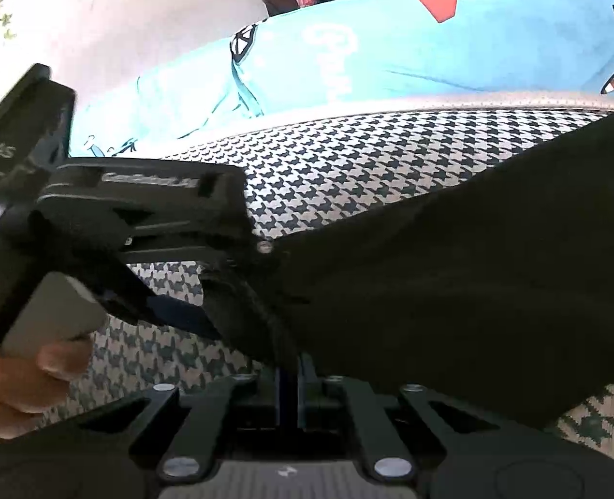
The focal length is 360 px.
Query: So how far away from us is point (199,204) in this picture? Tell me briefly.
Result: Maybe 0.102 m.
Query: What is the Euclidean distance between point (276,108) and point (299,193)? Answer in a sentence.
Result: It's about 0.259 m.
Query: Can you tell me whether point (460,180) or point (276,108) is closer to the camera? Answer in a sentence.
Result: Point (460,180) is nearer.
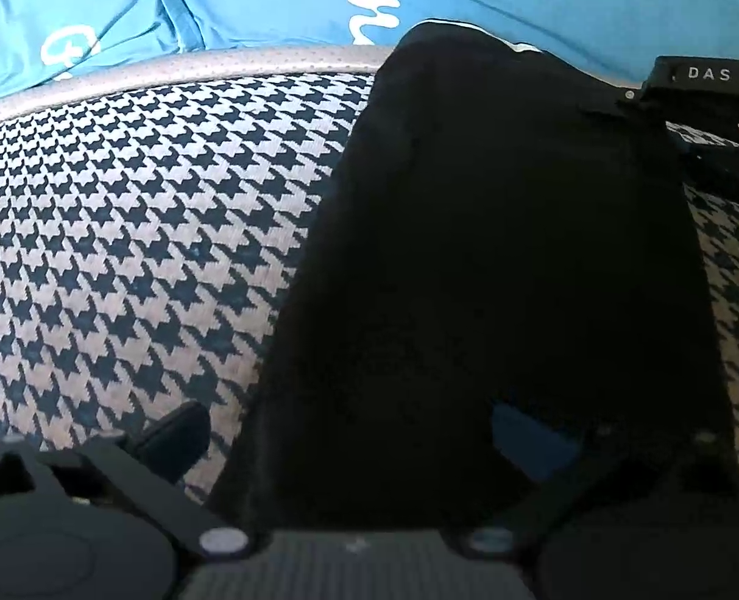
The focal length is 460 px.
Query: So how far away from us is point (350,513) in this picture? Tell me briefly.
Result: Maybe 0.117 m.
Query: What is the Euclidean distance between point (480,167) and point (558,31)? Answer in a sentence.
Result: It's about 0.195 m.
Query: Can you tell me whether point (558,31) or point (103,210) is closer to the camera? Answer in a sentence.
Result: Point (103,210) is nearer.
